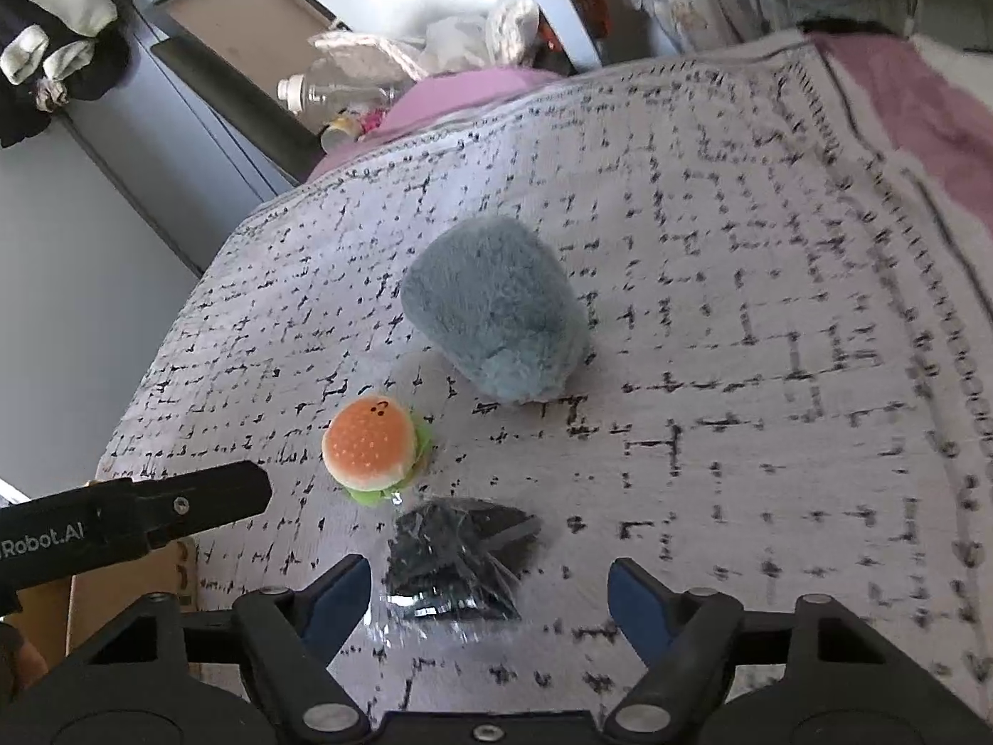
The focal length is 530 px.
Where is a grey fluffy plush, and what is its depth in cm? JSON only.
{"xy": [486, 290], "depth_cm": 21.5}
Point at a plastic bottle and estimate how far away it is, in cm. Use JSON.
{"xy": [316, 94], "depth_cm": 69.6}
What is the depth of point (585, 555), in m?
0.204
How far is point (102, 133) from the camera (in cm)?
105.9
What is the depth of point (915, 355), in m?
0.182
